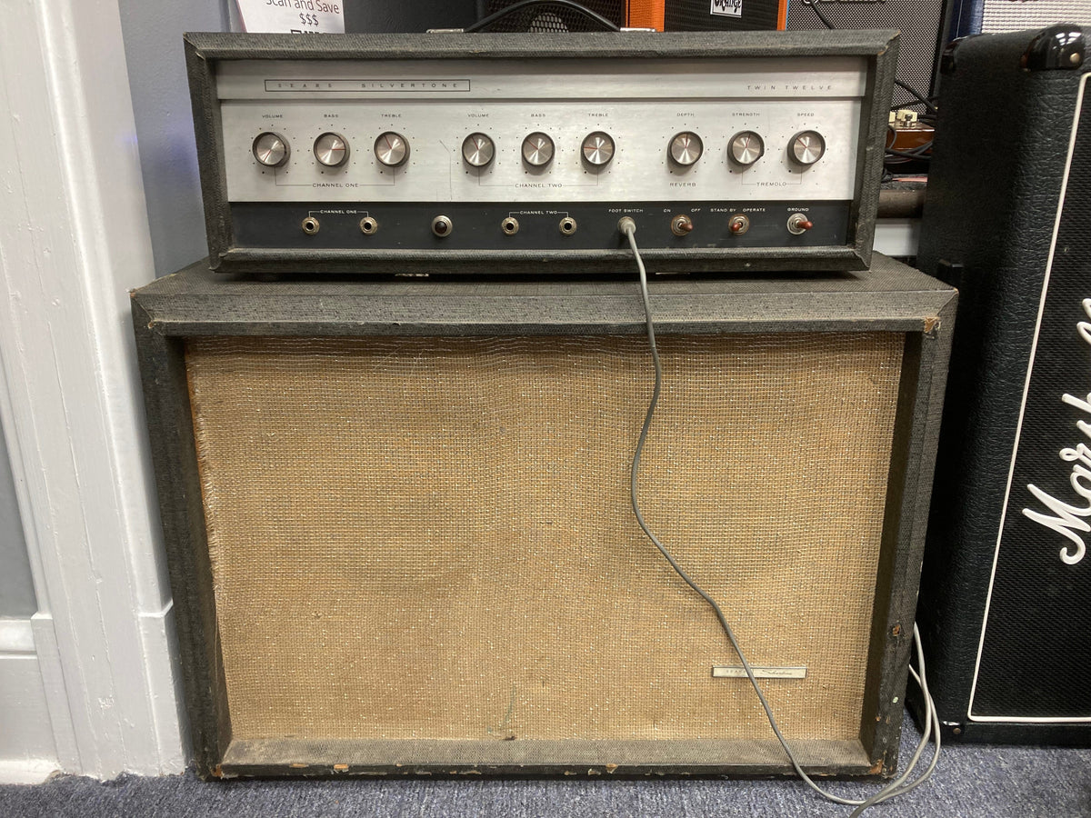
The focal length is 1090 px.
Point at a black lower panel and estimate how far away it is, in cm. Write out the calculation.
Position in the image: (536, 224)
Edges: (235, 228), (846, 224)
Apparent span = √((846 - 235)² + (228 - 224)²) = 611 px
Real span ≈ 57.8 cm
Depth = focal length · real span / apparent span = 1090 · 57.8 / 611 = 103.1 cm
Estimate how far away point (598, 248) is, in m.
1.03
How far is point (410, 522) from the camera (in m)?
1.09
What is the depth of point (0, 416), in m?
1.10
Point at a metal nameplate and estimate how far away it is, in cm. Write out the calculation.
Position in the image: (759, 671)
Edges: (713, 671), (806, 672)
Apparent span = √((806 - 713)² + (672 - 671)²) = 93 px
Real span ≈ 9.9 cm
Depth = focal length · real span / apparent span = 1090 · 9.9 / 93 = 116.0 cm
